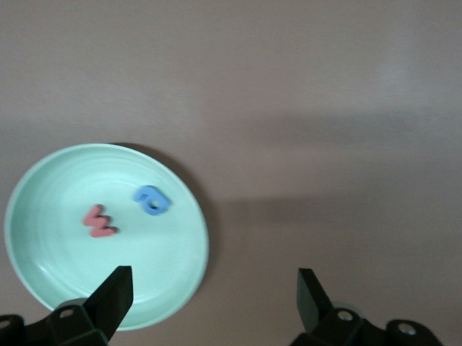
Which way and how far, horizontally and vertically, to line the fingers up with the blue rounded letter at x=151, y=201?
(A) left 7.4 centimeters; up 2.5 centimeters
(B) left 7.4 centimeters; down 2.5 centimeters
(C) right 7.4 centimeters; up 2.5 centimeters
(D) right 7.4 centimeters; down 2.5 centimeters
A
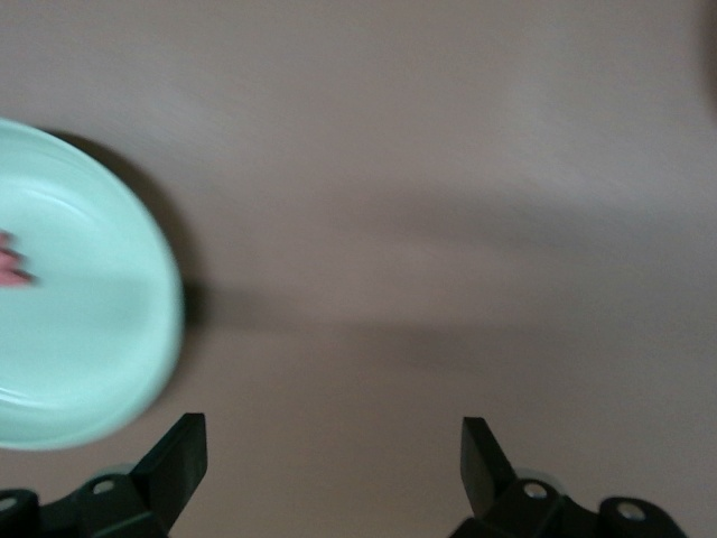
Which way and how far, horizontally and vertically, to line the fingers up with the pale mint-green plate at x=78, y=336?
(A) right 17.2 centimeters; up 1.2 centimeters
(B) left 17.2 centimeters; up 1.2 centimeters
B
